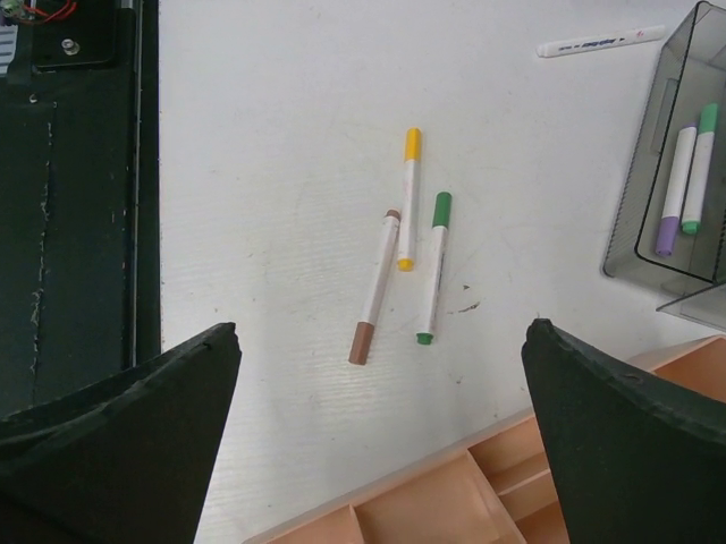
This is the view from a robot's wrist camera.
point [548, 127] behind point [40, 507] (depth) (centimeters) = 35
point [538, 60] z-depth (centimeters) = 44
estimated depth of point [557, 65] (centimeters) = 44
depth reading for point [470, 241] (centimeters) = 39
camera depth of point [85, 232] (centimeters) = 39
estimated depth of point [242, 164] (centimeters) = 41
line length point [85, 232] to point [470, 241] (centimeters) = 30
